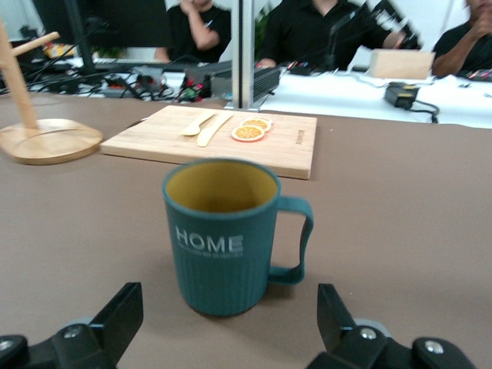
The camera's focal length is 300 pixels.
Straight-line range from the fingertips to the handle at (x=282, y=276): 93 mm.
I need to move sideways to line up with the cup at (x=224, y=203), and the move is 8 mm left.
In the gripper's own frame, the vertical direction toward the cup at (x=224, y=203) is up.
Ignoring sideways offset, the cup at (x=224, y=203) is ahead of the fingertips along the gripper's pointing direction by 75 mm.
